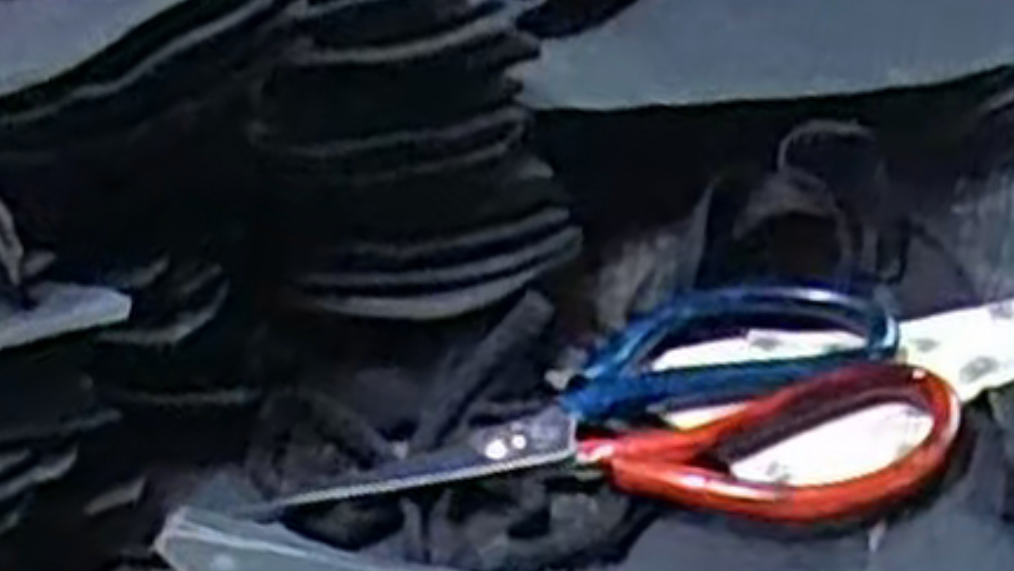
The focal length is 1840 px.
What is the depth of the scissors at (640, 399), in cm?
49.8
